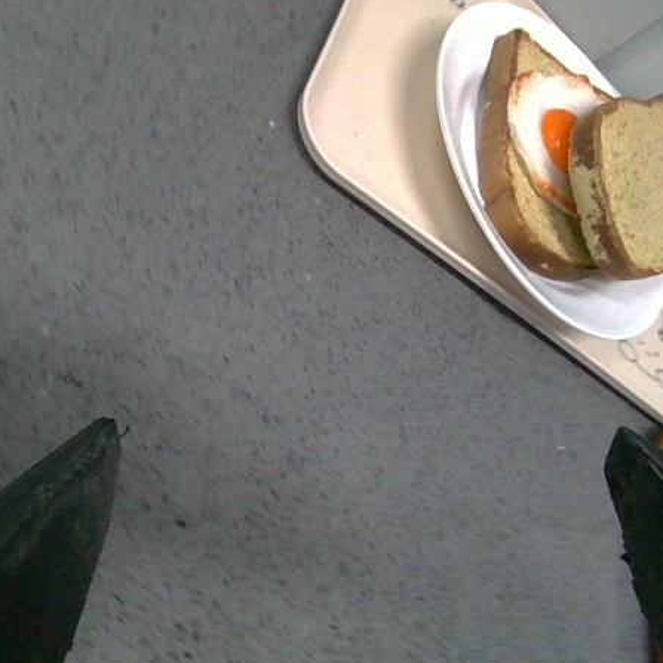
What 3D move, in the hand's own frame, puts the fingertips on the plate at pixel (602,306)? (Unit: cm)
17.2 centimetres to the right; 9.6 centimetres down; 24.0 centimetres forward

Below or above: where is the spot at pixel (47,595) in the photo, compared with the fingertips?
below

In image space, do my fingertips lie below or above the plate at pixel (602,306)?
below

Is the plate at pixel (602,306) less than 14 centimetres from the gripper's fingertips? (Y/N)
N

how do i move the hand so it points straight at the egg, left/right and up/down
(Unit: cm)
13.3 centimetres to the right; 1.2 centimetres up

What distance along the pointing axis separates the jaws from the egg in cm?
28.9 centimetres

